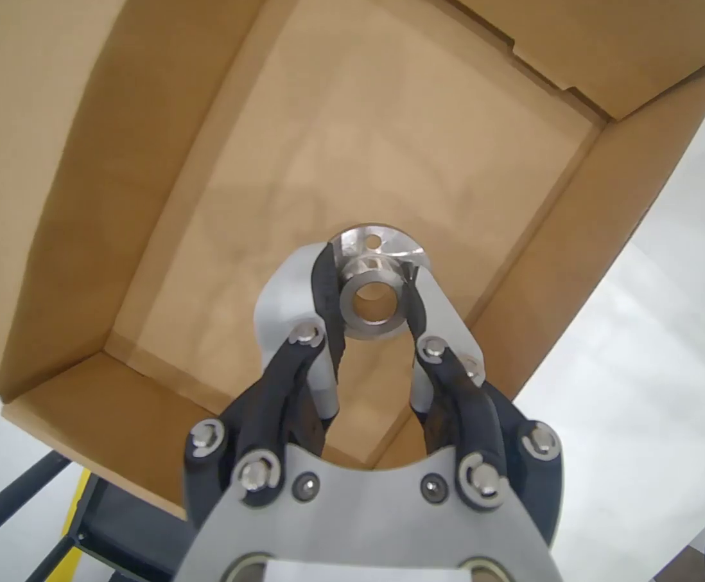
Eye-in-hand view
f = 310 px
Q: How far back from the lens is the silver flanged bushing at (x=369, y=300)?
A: It's about 0.143 meters away.
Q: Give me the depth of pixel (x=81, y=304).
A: About 0.157 meters.
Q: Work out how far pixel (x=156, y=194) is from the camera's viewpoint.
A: The camera is 0.167 meters from pixel (x=156, y=194).
